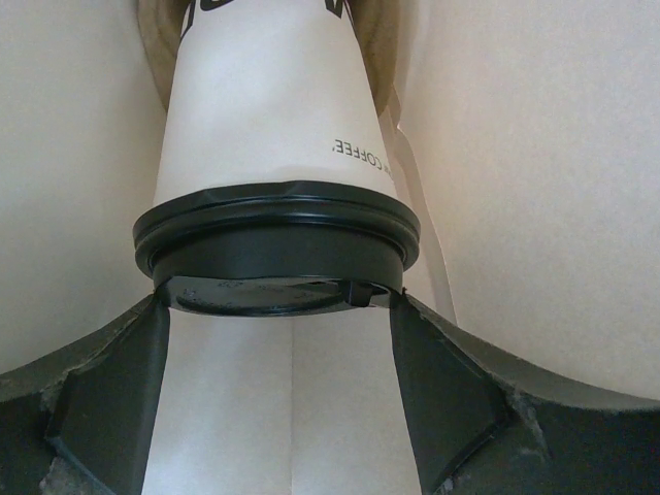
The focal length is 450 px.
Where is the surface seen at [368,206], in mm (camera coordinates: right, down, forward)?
(11, -12, 130)

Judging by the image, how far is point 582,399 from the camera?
2.52 inches

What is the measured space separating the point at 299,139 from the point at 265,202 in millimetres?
28

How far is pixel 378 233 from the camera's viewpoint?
0.14m

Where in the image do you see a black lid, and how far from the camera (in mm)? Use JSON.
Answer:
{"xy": [275, 221], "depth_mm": 124}

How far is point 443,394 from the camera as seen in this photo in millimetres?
101

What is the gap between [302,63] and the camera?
0.499 ft

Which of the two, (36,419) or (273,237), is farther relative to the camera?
(273,237)

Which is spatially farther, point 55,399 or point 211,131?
point 211,131

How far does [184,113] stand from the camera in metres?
0.15

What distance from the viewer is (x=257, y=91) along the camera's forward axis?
0.477ft

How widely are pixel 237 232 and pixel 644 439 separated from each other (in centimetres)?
9.9

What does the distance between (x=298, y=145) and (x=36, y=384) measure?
0.312ft

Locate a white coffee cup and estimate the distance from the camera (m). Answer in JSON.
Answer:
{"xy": [268, 114], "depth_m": 0.141}

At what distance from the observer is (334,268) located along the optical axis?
12.7 cm

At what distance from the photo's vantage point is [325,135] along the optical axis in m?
0.14

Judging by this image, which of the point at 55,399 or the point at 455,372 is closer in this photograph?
the point at 55,399

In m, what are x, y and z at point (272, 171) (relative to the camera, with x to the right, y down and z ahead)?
(-0.017, -0.023, 0.132)

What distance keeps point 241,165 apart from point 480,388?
0.09 m
